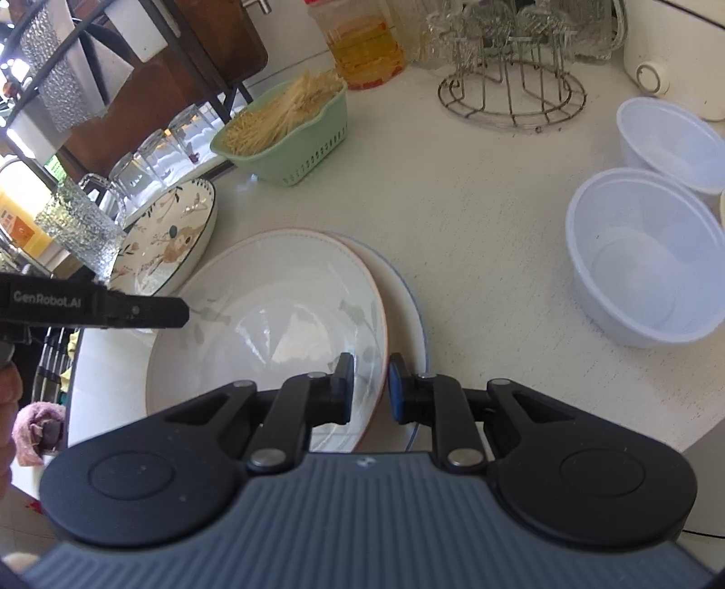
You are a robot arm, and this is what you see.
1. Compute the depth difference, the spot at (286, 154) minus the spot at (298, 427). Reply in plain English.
About 218 mm.
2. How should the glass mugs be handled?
Gently, by the handle, to avoid breakage
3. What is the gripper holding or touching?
The rim of a white plate
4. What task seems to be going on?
Stacking or sorting dishes
